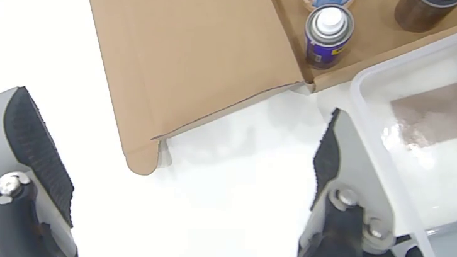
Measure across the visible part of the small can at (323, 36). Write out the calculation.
Actual size ≈ 4.1 cm
Edge pixels: (305, 36), (350, 36)
Size in pixels = 350 - 305 = 45 px
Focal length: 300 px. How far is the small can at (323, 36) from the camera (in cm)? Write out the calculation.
Distance = focal length × actual size / size in pixels = 300 × 4.1 / 45 = 27.3 cm
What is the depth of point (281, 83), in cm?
33.1
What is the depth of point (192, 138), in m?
0.420
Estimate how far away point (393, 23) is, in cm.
35.5
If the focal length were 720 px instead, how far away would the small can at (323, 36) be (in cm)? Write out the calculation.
Distance = focal length × actual size / size in pixels = 720 × 4.1 / 45 = 65.6 cm
